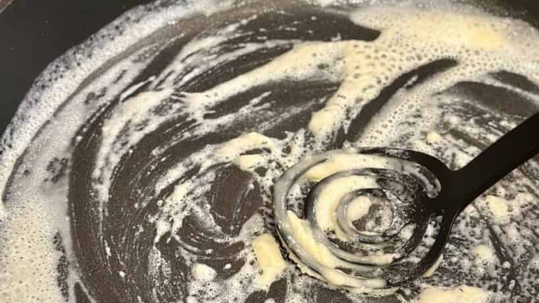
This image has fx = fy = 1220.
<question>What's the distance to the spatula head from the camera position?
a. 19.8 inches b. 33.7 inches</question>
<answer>a. 19.8 inches</answer>
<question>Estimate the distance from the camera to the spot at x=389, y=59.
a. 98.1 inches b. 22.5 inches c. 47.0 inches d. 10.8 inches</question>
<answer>b. 22.5 inches</answer>
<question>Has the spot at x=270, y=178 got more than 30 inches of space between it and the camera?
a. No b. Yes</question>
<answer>a. No</answer>
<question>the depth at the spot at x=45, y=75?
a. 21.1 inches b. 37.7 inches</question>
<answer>a. 21.1 inches</answer>
